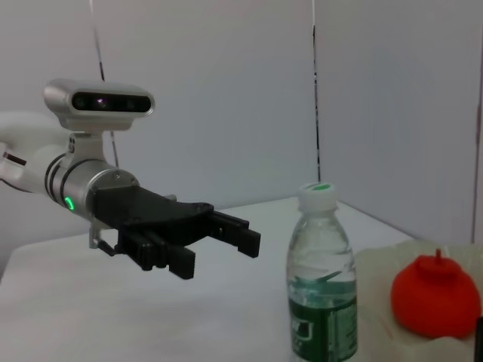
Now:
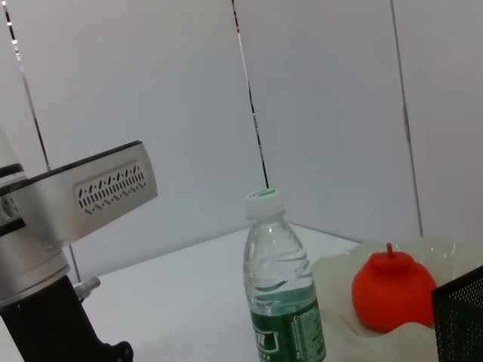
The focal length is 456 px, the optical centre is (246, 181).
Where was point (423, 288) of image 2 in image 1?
[466, 299]
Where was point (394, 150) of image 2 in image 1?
[460, 147]
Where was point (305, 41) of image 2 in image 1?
[382, 17]
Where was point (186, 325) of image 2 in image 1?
[223, 290]
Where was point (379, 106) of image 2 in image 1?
[451, 99]
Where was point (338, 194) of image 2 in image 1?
[392, 182]
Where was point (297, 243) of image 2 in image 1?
[344, 241]
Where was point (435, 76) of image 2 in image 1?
out of view
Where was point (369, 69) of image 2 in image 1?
[447, 58]
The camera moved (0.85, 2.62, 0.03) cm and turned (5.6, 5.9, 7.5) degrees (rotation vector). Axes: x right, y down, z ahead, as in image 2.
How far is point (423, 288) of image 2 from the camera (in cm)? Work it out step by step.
In image 1: (466, 299)
Lens distortion: small
Without the rotation = (466, 299) rotated by (-5.6, -5.9, -7.5) degrees = (432, 315)
Disparity in y = 315 - 288 = 27 px
Pixels from centre = 315 - 181 = 134 px
Depth = (focal length * move down - pixels from centre * move ahead) / disparity = (456 * 2.62 - 134 * 0.03) / 27 = (1194.72 - 4.02) / 27 = 1190.7 / 27 = 44.1 cm
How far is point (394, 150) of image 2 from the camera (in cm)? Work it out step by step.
In image 1: (460, 147)
Lens distortion: small
Without the rotation = (460, 147) rotated by (-5.6, -5.9, -7.5) degrees = (401, 169)
Disparity in y = 169 - 150 = 19 px
Pixels from centre = 169 - 181 = -12 px
Depth = (focal length * move down - pixels from centre * move ahead) / disparity = (456 * 2.62 - (-12) * 0.03) / 19 = (1194.72 - (-0.36)) / 19 = 1195.08 / 19 = 62.9 cm
